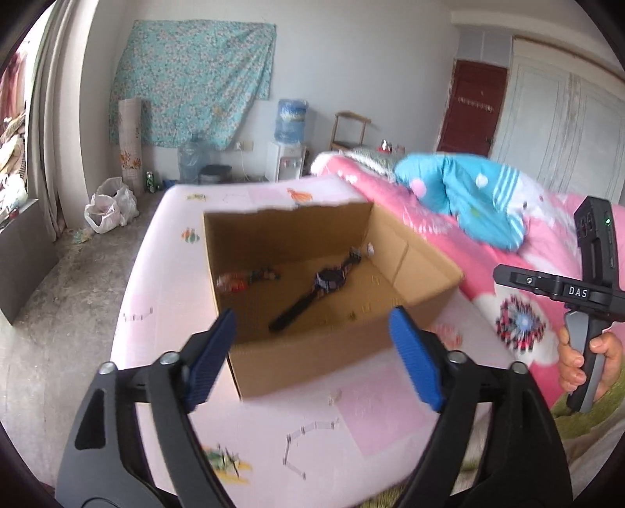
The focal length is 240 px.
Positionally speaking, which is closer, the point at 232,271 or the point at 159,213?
the point at 232,271

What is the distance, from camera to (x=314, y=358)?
0.199 m

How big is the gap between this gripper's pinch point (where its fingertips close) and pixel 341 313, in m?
0.222

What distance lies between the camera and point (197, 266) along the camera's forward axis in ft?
1.216

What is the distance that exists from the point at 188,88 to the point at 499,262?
2135 millimetres

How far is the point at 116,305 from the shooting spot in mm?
740

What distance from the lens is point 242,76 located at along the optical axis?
4.926 feet

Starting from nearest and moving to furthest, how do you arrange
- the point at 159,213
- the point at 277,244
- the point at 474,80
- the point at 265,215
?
the point at 265,215 < the point at 277,244 < the point at 159,213 < the point at 474,80

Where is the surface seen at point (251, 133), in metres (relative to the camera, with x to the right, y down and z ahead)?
(-0.539, -0.994, 1.838)

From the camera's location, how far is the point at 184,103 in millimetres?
1431

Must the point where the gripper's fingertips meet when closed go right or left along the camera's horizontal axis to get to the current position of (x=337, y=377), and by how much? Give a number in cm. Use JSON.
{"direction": "right", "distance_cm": 2.8}

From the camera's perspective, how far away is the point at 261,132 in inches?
73.76

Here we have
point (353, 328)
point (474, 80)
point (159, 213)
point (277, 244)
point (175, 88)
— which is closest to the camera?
point (353, 328)

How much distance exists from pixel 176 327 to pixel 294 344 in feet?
0.652

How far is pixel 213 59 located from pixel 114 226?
56.17 inches

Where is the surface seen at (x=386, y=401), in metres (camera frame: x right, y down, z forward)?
(0.086, 0.181, 0.233)

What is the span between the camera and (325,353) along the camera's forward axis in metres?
0.201

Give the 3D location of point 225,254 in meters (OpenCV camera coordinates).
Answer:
(-0.135, 0.009, 0.348)

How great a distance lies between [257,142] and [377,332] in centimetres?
204.8

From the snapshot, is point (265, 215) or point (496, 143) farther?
point (496, 143)

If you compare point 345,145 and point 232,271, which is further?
point 345,145

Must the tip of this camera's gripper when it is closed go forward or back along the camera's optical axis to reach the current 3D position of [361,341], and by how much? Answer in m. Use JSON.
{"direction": "forward", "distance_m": 0.088}

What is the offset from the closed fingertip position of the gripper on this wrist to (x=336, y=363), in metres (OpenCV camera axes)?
(0.024, 0.088, 0.105)

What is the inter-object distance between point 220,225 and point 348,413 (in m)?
0.291

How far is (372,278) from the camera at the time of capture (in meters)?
0.418

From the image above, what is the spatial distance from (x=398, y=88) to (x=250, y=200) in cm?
242.3

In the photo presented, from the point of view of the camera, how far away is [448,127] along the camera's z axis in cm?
247.0
